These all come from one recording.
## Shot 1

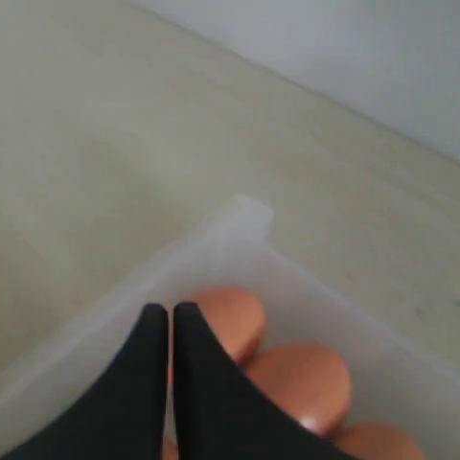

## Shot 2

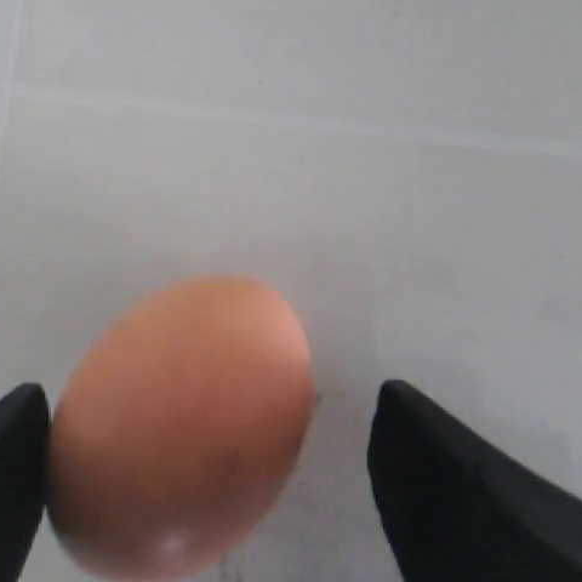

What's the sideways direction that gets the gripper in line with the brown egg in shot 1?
right
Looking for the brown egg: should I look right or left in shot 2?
left
